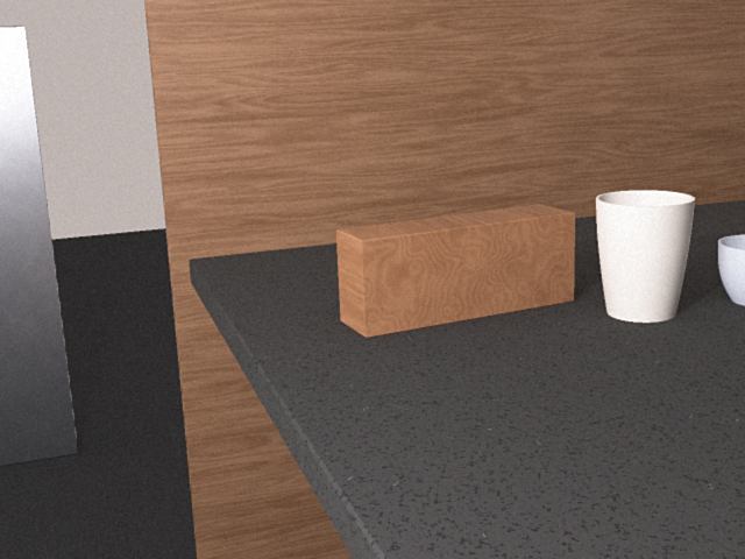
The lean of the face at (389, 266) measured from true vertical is 0°.
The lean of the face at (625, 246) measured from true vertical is 6°.
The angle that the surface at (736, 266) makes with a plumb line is 5°.
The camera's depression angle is 14°.
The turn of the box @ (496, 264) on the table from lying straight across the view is 24°.
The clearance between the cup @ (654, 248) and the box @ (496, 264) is 2.5 centimeters.
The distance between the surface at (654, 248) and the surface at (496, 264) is 13.1 centimeters.
